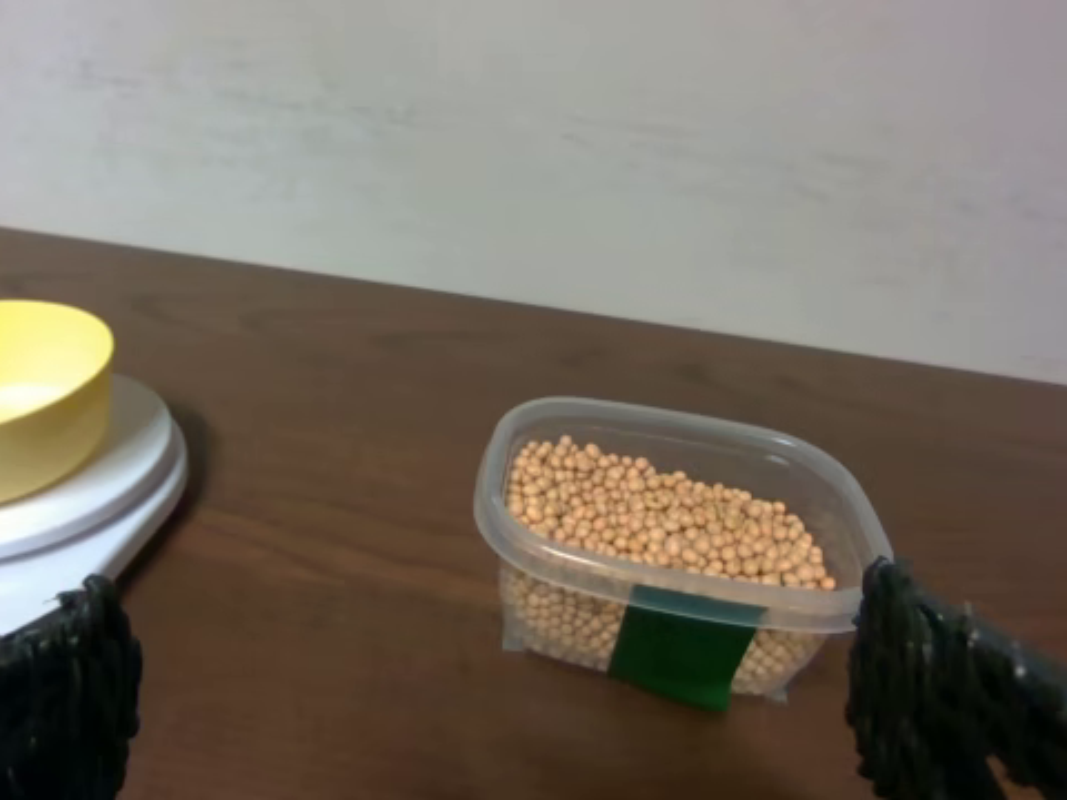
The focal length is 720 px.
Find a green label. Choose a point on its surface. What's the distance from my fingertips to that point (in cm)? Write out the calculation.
Where the fingertips would meet: pixel (478, 661), depth ≈ 9.5 cm
Green label: pixel (676, 656), depth ≈ 27.2 cm
Forward = object depth - fingertip depth = 27.2 - 9.5 = 17.7 cm
Right of the fingertips ≈ 7.5 cm
Down from the fingertips ≈ 6.4 cm
Distance = sqrt(forward^2 + right^2 + down^2) = sqrt(17.7^2 + 7.5^2 + 6.4^2) = 20.3 cm
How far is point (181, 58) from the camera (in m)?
0.561
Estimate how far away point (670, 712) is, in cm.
28.1
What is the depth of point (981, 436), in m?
0.485
